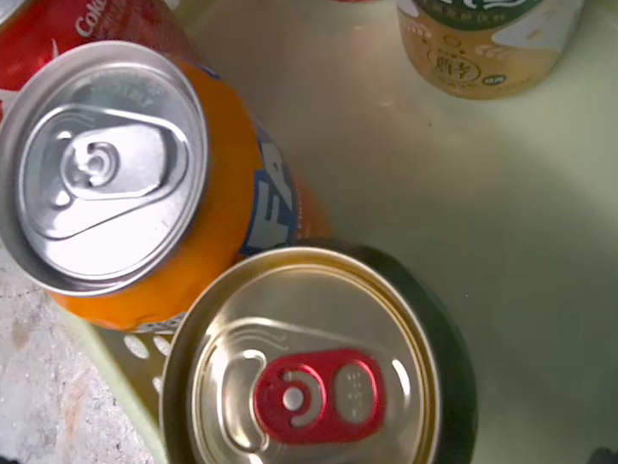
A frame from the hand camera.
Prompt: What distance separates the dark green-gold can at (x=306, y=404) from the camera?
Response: Roughly 10.8 centimeters.

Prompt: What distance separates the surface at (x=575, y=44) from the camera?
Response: Roughly 23.1 centimeters.

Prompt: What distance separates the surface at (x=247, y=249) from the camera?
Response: Roughly 13.4 centimeters.

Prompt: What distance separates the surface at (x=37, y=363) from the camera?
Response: Roughly 25.0 centimeters.

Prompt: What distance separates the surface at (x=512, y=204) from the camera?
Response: Roughly 22.0 centimeters.

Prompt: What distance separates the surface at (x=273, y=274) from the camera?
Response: Roughly 11.7 centimeters.

